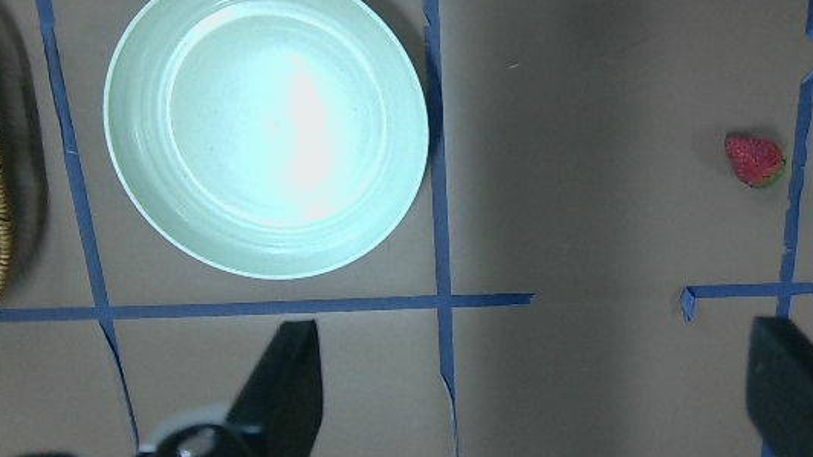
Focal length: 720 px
What is the forward (approach-axis) distance from the jaw tips to the small red strawberry @ 755,158? Report lengths in cm.

Approx. 29.7 centimeters.

Before grasping the small red strawberry @ 755,158, does the gripper need to go left? Write 1 for yes and 0 for no.

0

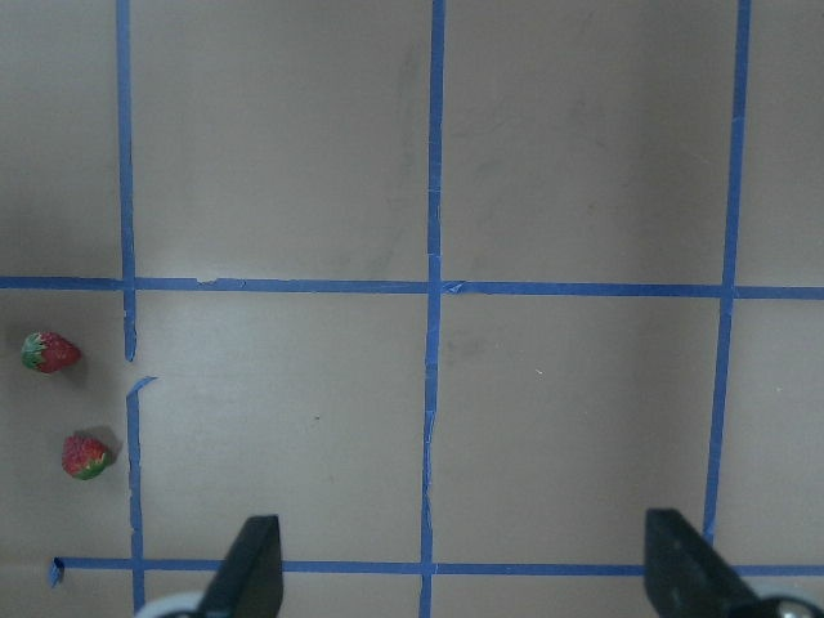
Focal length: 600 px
What is the forward (approach-axis) distance from the jaw tips to the small red strawberry @ 46,353? Report lengths in cm.

Approx. 29.4 centimeters.

Before grasping the small red strawberry @ 46,353, does the gripper need to go left? Write 1 for yes and 0 for no.

1

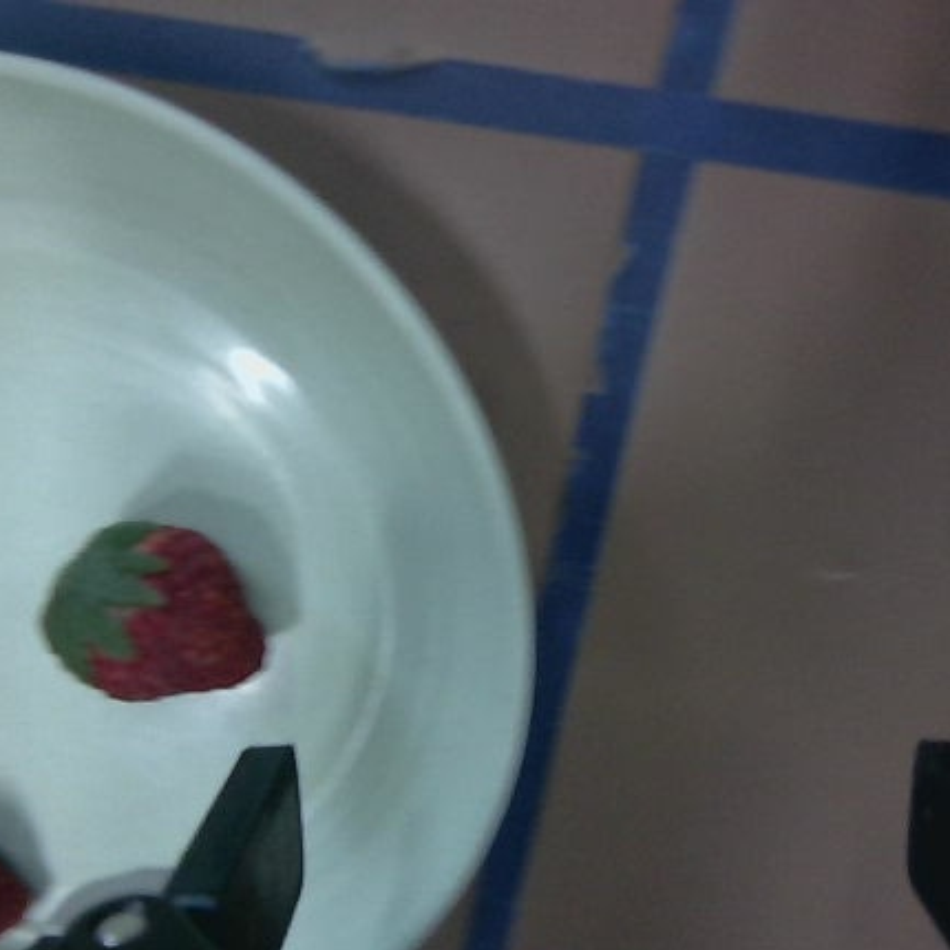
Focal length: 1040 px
What is the forward (approach-axis) distance from the jaw tips to the small red strawberry @ 149,619? Report lengths in cm.

Approx. 2.7 centimeters.

Before grasping the small red strawberry @ 149,619, does the gripper need to go left? Write 1 for yes and 0 for no.

1

